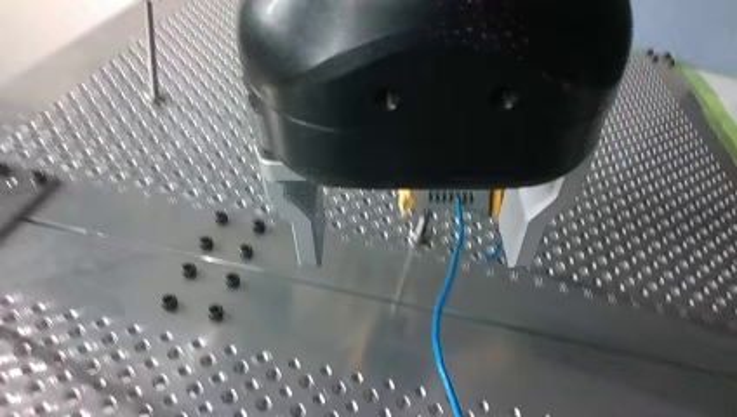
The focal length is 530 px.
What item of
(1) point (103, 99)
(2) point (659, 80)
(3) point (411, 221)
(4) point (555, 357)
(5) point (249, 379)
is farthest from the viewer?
(2) point (659, 80)

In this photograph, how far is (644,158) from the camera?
2.039 feet

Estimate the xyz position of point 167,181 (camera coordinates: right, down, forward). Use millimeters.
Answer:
(-171, -32, 441)

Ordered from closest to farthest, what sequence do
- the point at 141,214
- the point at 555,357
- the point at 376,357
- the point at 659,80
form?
the point at 376,357, the point at 555,357, the point at 141,214, the point at 659,80

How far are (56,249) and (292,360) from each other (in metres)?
0.18

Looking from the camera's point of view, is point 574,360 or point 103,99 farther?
point 103,99

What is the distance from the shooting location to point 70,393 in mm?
288

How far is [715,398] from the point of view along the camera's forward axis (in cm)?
36.5

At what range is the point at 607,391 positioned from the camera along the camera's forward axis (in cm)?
35.3

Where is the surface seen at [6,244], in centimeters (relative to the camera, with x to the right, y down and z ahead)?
(-24.9, 1.6, 36.0)

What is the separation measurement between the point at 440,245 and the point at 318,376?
16.3 cm

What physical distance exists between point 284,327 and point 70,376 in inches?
4.84

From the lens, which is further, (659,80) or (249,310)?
(659,80)

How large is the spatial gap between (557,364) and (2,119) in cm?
50.0

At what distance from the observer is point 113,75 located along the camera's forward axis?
55.5 centimetres

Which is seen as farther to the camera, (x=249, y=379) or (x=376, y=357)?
(x=376, y=357)

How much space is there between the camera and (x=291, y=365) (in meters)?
0.33

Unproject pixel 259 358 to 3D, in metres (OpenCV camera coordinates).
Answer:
(-0.070, 0.086, 0.327)

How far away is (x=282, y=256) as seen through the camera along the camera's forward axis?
1.301 feet

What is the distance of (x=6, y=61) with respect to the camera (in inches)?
21.60

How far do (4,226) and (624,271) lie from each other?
482 millimetres

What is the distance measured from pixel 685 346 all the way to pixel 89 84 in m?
0.59

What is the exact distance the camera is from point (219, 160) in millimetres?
474
